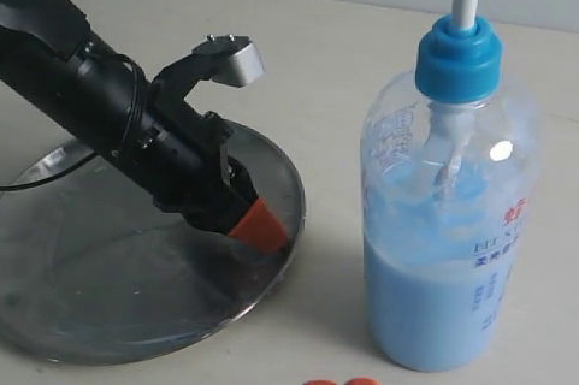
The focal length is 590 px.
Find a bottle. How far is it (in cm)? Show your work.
Location: (450, 146)
Opposite edges: (362, 184), (533, 184)
Span in pixels = 533 - 362 = 171 px
Real span ≈ 8.1 cm
Depth = focal length * real span / span in pixels = 590 * 8.1 / 171 = 27.9 cm
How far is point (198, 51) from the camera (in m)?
0.368
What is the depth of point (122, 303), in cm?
43.7
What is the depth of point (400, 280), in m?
0.317
